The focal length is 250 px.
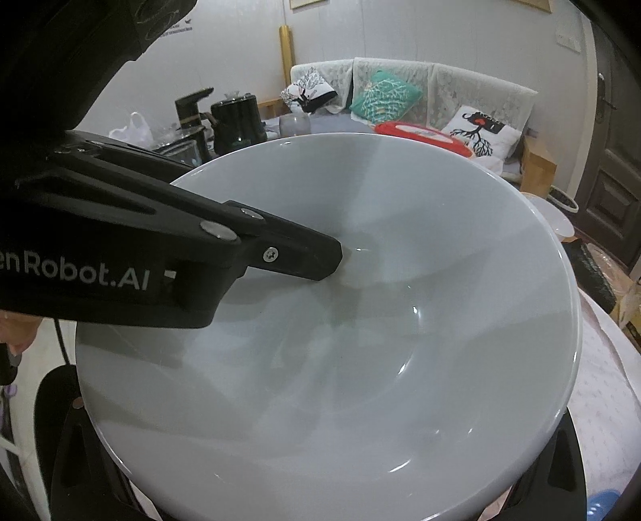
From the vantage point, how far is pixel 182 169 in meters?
0.094

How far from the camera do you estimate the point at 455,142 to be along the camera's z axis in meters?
0.328

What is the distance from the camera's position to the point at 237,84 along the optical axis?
149.2 centimetres

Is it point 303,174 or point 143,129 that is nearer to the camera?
point 303,174

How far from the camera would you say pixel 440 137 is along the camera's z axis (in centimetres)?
34.3

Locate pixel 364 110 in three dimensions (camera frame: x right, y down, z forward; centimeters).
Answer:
(28.0, -96.6, 135.8)

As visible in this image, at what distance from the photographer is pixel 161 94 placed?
1092mm

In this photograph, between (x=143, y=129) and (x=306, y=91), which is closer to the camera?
(x=143, y=129)

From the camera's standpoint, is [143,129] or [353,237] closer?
[353,237]

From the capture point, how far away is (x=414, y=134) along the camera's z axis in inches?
12.26

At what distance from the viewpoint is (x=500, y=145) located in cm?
87.9

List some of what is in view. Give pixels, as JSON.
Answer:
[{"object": "bowl", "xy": [360, 321]}]

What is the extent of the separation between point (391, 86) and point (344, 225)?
1560 mm

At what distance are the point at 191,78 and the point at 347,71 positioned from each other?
1094 mm

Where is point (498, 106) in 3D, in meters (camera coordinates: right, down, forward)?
(0.976, -0.866, 0.893)

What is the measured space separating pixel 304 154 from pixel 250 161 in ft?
0.073

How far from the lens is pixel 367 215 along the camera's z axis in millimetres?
103

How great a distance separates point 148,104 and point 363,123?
4.594 feet
